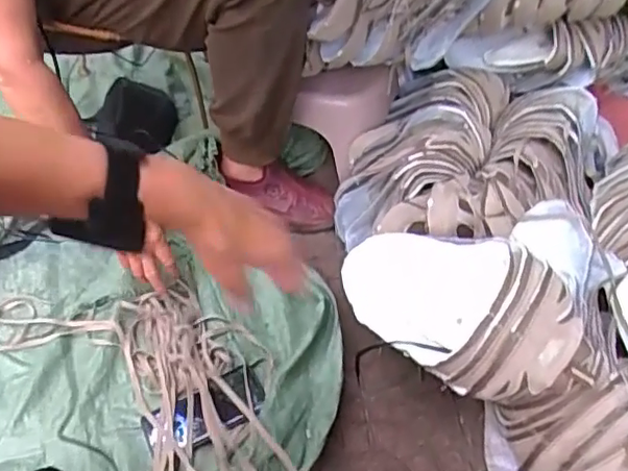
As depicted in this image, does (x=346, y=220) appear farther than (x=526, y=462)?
Yes

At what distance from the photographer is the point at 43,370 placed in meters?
0.89

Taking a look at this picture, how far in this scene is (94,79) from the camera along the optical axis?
1.36 meters

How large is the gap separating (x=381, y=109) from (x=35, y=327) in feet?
2.09

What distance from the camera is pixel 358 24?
817mm

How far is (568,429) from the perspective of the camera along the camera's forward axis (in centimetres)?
65.7

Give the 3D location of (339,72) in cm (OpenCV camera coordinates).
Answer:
(4.0, -25.8, 97.2)

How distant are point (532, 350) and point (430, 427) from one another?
227 mm

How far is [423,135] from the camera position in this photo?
0.94m

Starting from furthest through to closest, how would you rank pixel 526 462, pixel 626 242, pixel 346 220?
pixel 346 220, pixel 626 242, pixel 526 462

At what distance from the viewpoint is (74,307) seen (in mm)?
947

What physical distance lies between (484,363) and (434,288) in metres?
0.12

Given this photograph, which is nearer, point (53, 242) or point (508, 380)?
point (508, 380)

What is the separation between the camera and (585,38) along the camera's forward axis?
1072mm

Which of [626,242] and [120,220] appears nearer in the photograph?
[120,220]

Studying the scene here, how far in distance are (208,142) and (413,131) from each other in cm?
33.6

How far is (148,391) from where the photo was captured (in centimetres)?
86.3

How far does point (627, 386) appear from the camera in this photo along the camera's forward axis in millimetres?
667

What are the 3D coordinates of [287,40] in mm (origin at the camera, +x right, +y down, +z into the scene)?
(-35, -258, 814)

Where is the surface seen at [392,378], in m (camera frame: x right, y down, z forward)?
(0.109, 0.198, 0.849)

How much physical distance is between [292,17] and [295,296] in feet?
1.35

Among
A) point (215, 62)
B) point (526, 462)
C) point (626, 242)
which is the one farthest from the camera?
point (215, 62)

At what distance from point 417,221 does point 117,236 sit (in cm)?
49.4
